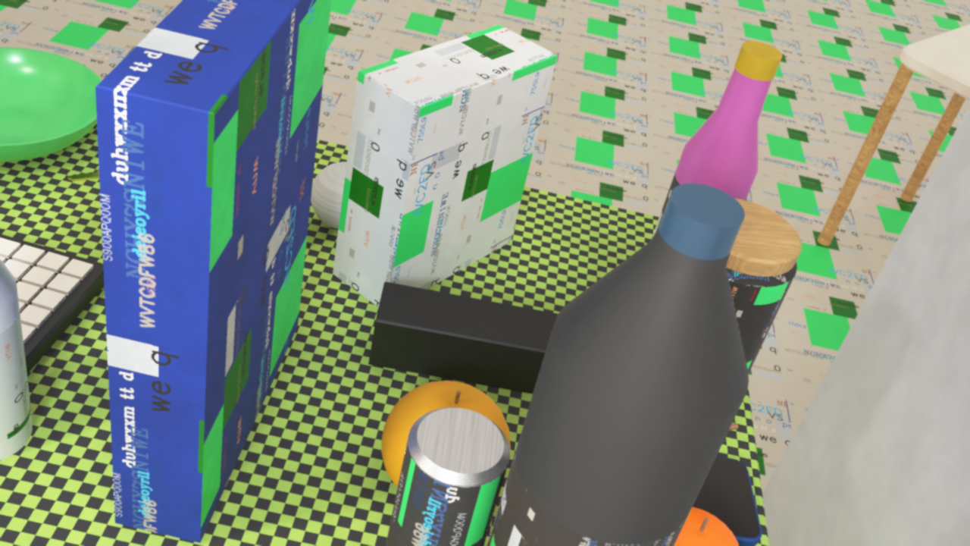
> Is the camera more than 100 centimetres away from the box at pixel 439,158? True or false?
False.
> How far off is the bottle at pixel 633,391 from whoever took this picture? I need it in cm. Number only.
41.3
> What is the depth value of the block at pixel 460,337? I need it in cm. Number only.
72.5
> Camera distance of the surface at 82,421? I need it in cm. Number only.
65.6
